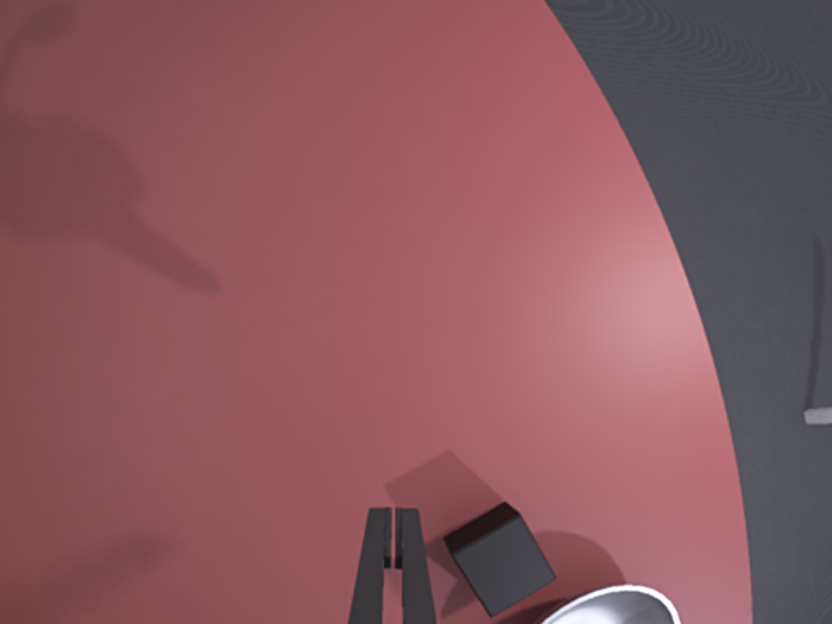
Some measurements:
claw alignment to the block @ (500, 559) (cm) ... right by 5.6 and down by 7.1
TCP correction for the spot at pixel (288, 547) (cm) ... left by 6.5 and down by 8.8
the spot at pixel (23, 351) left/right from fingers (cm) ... left by 28.3
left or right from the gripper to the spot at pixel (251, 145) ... left
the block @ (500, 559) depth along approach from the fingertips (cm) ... 4.3
